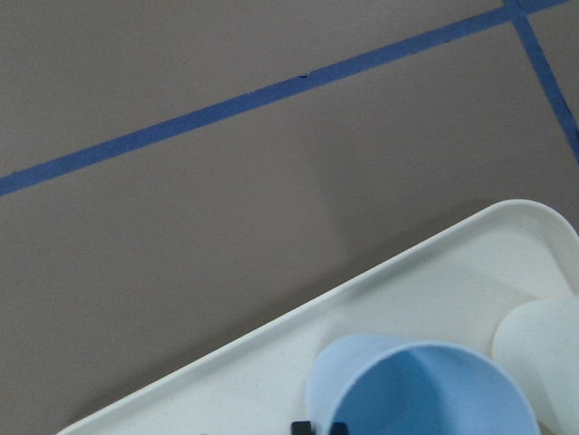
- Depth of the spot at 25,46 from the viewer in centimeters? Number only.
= 23.9
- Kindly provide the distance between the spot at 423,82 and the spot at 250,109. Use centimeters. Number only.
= 10.3
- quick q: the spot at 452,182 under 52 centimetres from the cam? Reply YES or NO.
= YES
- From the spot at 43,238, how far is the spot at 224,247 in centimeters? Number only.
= 9.7
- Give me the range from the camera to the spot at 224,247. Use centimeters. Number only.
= 23.0
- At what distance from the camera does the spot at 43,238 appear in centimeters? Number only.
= 22.6
